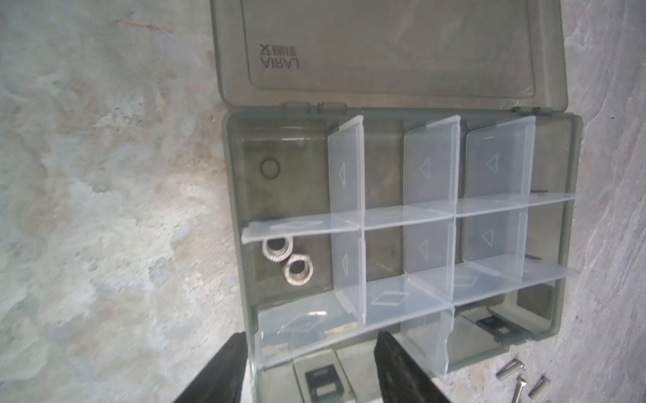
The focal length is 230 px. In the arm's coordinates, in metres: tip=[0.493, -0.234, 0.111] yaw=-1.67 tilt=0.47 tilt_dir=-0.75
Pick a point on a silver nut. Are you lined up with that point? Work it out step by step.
Silver nut: pixel (277, 255)
Spot straight below the gripper: (275, 267)
Offset right in the picture ≈ -0.001 m
Offset up in the picture ≈ 0.013 m
Picture right, in the arm's axes = (cos(yaw), sin(yaw)) = (cos(-1.67), sin(-1.67)) = (-0.099, -0.995)
Picture up, in the arm's axes = (-sin(yaw), cos(yaw)) = (0.995, -0.099)
Move = offset right × picture right + offset up × picture up = -0.001 × (-0.099, -0.995) + 0.013 × (0.995, -0.099) = (0.013, 0.000) m
New position = tip + move = (0.493, -0.234) + (0.013, 0.000) = (0.506, -0.234) m
Distance to move = √(0.013² + 0.000²) = 0.013 m
Lined up (within 0.02 m)? 0.013 < 0.02, so yes
